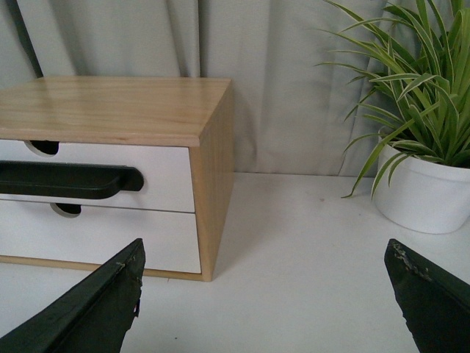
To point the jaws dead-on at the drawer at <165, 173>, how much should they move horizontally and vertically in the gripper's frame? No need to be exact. 8cm to the left, 8cm down
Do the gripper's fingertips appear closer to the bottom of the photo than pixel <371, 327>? no
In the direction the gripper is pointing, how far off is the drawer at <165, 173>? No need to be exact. 19cm
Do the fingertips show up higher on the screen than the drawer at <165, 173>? no
